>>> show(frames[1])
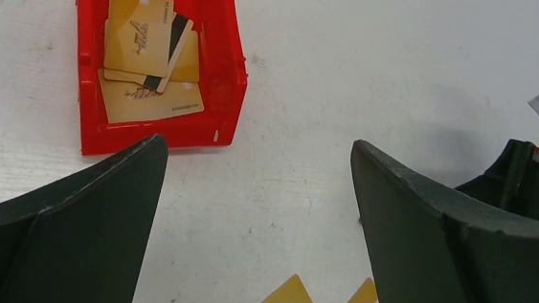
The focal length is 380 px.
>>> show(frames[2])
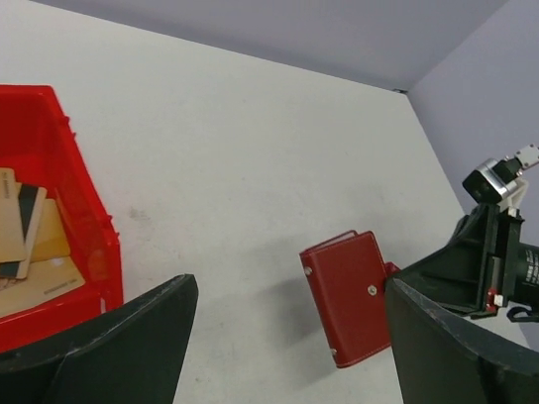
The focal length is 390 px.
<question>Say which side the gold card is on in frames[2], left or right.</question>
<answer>left</answer>
